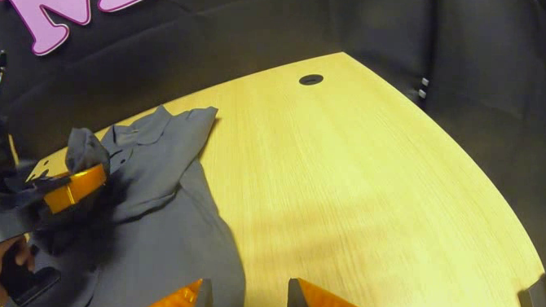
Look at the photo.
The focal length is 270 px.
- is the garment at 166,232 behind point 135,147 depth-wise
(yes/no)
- no
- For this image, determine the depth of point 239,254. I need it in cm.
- Its depth is about 26.0 cm.
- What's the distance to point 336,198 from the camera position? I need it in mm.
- About 297 mm from the camera.
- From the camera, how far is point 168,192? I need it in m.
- Roughly 0.356 m from the viewpoint.
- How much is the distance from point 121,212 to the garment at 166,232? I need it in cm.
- 10.7 cm or so.
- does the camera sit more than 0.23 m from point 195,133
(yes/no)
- yes
